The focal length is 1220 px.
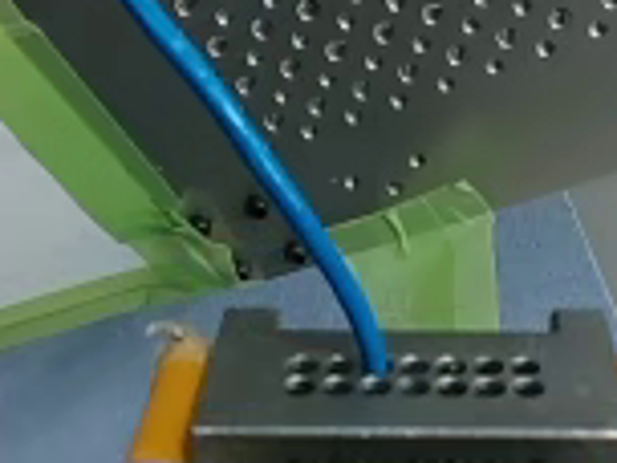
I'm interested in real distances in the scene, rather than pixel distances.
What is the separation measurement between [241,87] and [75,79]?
0.06 m

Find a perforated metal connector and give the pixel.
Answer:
(412, 416)

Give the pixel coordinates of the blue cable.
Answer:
[164, 26]

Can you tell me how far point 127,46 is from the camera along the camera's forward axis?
46.3 centimetres

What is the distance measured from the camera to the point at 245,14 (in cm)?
44.3

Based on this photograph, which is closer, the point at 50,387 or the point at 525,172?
the point at 525,172

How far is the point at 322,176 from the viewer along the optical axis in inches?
19.52

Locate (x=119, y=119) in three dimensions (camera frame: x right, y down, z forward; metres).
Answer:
(-0.075, -0.044, 0.490)

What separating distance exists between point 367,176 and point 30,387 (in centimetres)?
31.1

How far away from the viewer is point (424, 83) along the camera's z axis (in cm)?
45.4

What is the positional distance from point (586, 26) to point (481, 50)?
39 mm

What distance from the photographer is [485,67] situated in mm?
444

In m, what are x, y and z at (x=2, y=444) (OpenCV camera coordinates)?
(-0.178, 0.124, 0.731)

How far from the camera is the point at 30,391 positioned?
2.356 feet

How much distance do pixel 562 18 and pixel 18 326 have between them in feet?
1.04

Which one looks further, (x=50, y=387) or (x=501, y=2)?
(x=50, y=387)

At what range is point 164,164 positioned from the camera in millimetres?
504

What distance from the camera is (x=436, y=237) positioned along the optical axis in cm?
51.1

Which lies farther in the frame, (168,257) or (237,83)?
(168,257)
